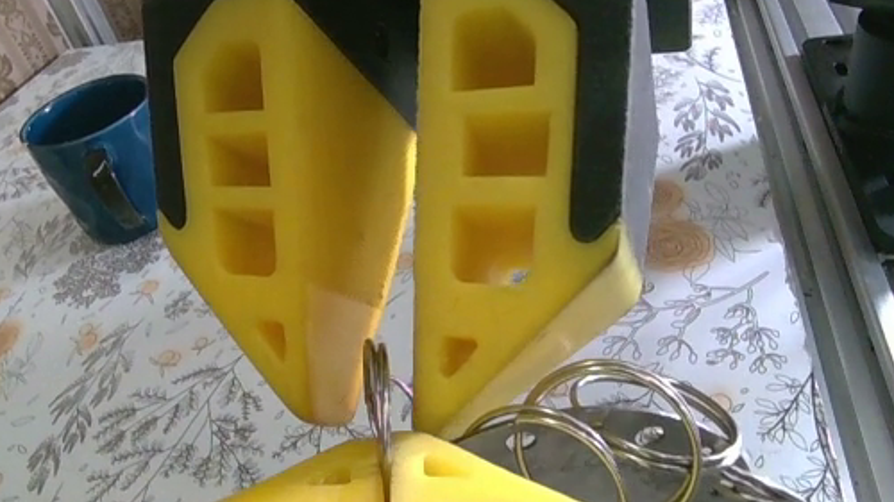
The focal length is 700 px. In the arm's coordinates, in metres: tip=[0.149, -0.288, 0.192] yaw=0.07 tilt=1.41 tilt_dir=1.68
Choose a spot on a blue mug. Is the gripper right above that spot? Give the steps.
Blue mug: pixel (93, 154)
Where the gripper would land: below the image
Gap right in the image: about -0.200 m
Gap up in the image: about 0.306 m
Image right, in the arm's axes = (cos(yaw), sin(yaw)) = (cos(0.07), sin(0.07)) = (0.998, 0.070)
Image up, in the arm's axes = (-sin(yaw), cos(yaw)) = (-0.070, 0.998)
Move = gap right * image right + gap up * image up = -0.200 * (0.998, 0.070) + 0.306 * (-0.070, 0.998) = (-0.221, 0.291) m
Target = tip + move = (0.149, -0.288) + (-0.221, 0.291) = (-0.072, 0.003) m
Length of the move = sqrt((-0.221)^2 + 0.291^2) = 0.365 m
Lined up (within 0.02 m)? 0.365 >= 0.02, so no
